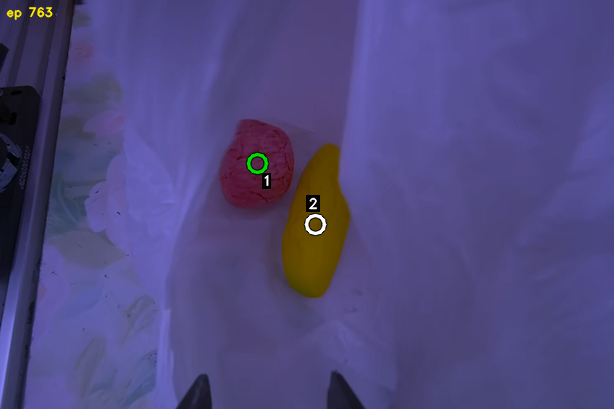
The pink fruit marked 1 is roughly 6 cm across.
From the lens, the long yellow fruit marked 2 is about 21 cm away.
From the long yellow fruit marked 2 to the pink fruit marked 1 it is 6 cm.
